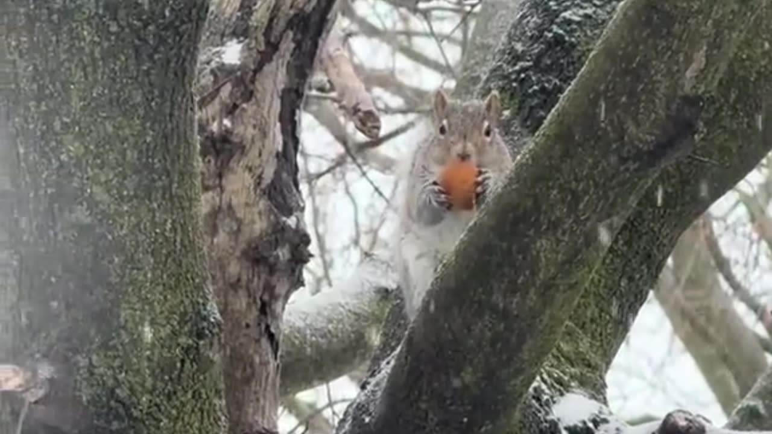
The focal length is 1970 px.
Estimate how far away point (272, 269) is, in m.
1.71
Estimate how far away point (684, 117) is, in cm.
129.6
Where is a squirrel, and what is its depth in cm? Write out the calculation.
Pixel: (446, 187)
Opposite edges: (408, 316), (491, 91)
Apparent span = √((491 − 408)² + (316 − 91)²) = 240 px
Real span ≈ 21.9 cm
Depth = focal length × real span / apparent span = 1970 × 21.9 / 240 = 179.8 cm
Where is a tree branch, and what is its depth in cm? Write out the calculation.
Pixel: (335, 327)
Opposite edges: (281, 390), (391, 267)
Apparent span = √((391 − 281)² + (390 − 267)²) = 165 px
Real span ≈ 17.9 cm
Depth = focal length × real span / apparent span = 1970 × 17.9 / 165 = 213.7 cm
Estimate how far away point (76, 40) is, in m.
1.34
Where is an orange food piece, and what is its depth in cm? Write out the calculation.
Pixel: (459, 183)
Opposite edges: (455, 158), (463, 208)
Apparent span = √((463 − 455)² + (208 − 158)²) = 51 px
Real span ≈ 4.5 cm
Depth = focal length × real span / apparent span = 1970 × 4.5 / 51 = 173.8 cm
